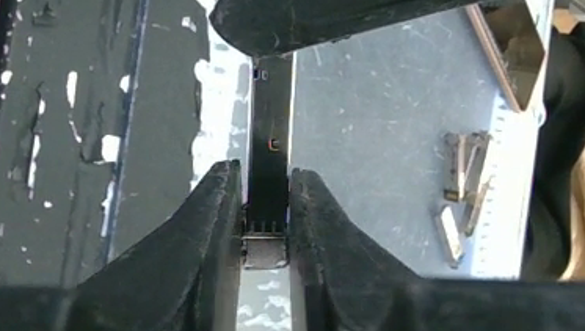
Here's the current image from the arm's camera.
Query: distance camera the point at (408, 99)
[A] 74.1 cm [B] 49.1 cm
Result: [B]
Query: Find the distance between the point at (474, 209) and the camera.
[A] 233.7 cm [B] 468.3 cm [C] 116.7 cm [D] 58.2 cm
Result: [D]
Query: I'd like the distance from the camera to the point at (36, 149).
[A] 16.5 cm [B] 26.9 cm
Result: [B]
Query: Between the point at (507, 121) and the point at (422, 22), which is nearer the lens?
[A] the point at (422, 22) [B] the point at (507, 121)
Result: [A]
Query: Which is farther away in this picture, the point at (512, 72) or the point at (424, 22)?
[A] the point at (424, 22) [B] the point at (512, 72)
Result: [B]
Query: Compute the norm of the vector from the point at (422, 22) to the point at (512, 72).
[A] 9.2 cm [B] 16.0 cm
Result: [B]
